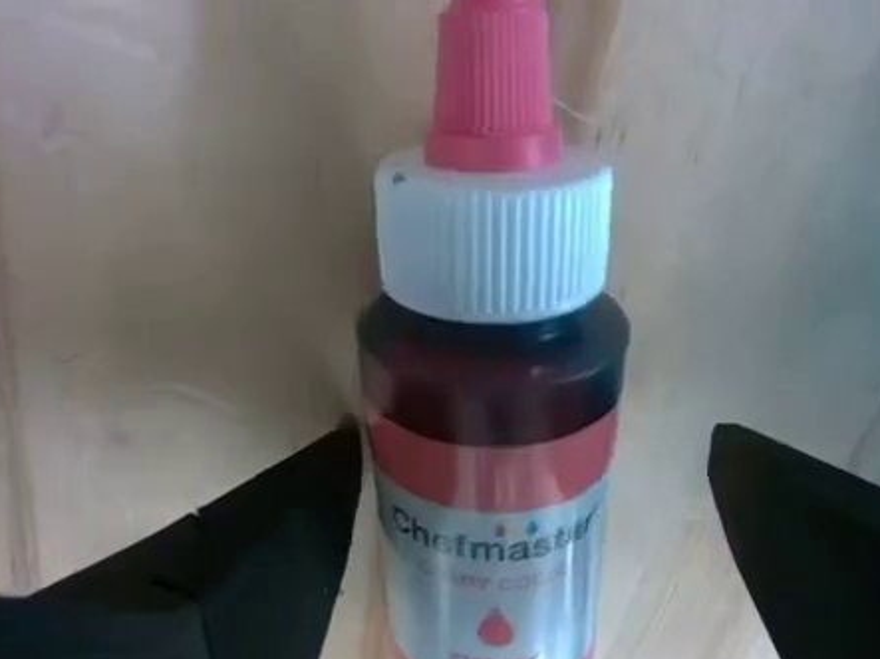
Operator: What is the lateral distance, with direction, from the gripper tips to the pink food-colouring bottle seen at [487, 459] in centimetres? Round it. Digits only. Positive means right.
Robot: -1
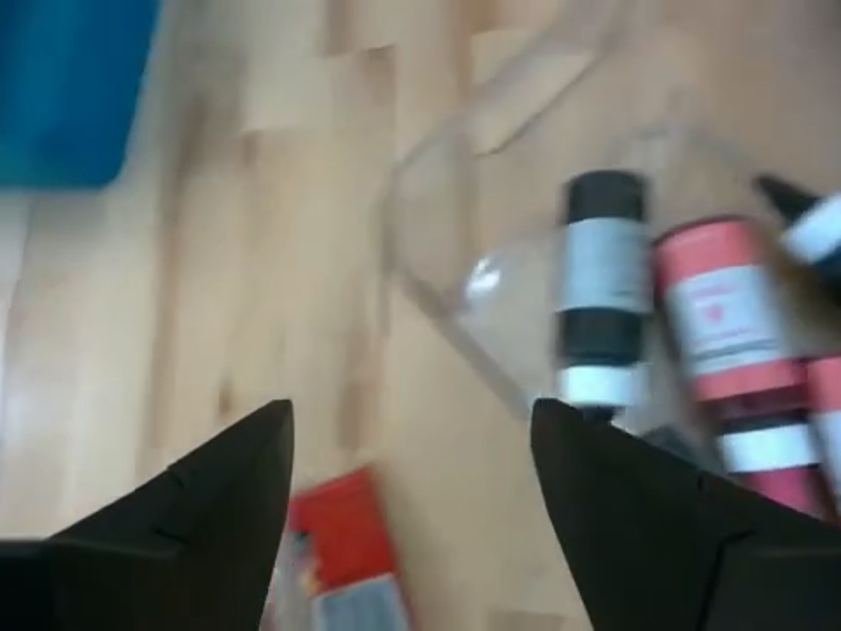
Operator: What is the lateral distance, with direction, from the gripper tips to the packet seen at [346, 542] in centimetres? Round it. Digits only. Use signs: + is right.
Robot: -2
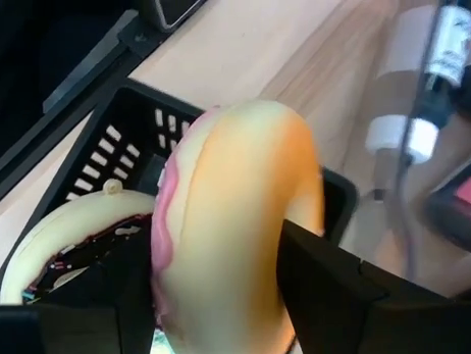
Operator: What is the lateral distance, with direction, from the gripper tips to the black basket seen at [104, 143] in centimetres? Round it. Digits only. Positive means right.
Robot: -6
